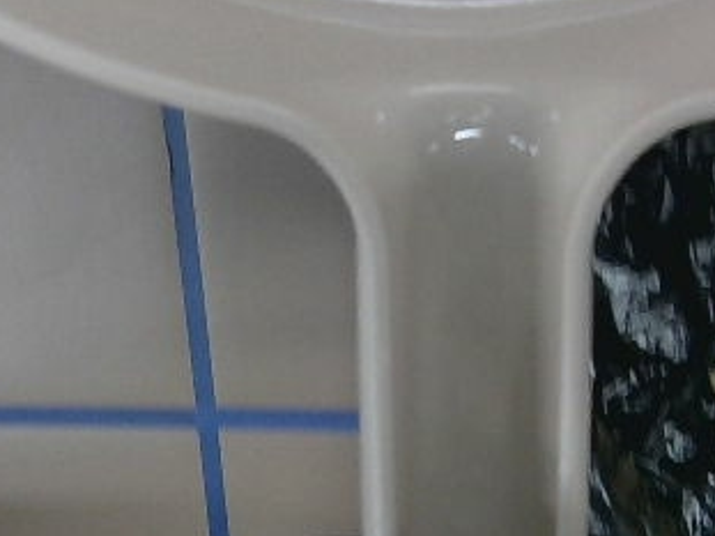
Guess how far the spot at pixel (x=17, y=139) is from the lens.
50 cm

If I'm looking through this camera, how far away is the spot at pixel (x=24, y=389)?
52 cm

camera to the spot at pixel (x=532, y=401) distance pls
15 cm

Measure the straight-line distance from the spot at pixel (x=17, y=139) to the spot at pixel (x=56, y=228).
4 cm

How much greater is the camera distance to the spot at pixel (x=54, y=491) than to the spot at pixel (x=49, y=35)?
39 cm

